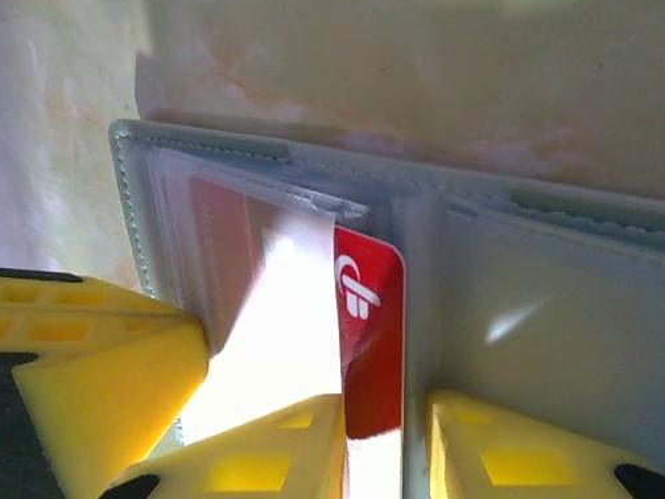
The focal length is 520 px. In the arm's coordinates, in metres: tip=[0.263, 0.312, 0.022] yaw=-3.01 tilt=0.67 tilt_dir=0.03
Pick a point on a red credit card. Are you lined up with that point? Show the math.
Red credit card: pixel (370, 295)
Spot straight below the gripper: (385, 415)
Error right in the picture ≈ 0.000 m
Error up in the picture ≈ 0.026 m
Picture right, in the arm's axes = (cos(yaw), sin(yaw)) = (cos(-3.01), sin(-3.01)) = (-0.991, -0.131)
Picture up, in the arm's axes = (-sin(yaw), cos(yaw)) = (0.131, -0.991)
Move = error right × picture right + error up × picture up = 0.000 × (-0.991, -0.131) + 0.026 × (0.131, -0.991) = (0.003, -0.026) m
Target = tip + move = (0.263, 0.312) + (0.003, -0.026) = (0.266, 0.286) m
Length of the move = √(0.003² + (-0.026)²) = 0.026 m
Lined up (within 0.02 m)? 0.026 ≥ 0.02, so no
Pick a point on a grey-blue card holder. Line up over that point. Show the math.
Grey-blue card holder: pixel (610, 320)
Spot straight below the gripper: (385, 415)
Error right in the picture ≈ 0.033 m
Error up in the picture ≈ 0.029 m
Picture right, in the arm's axes = (cos(yaw), sin(yaw)) = (cos(-3.01), sin(-3.01)) = (-0.991, -0.131)
Picture up, in the arm's axes = (-sin(yaw), cos(yaw)) = (0.131, -0.991)
Move = error right × picture right + error up × picture up = 0.033 × (-0.991, -0.131) + 0.029 × (0.131, -0.991) = (-0.029, -0.033) m
Target = tip + move = (0.263, 0.312) + (-0.029, -0.033) = (0.234, 0.279) m
Length of the move = √((-0.029)² + (-0.033)²) = 0.044 m
Already lined up (within 0.02 m)? 0.044 ≥ 0.02, so no
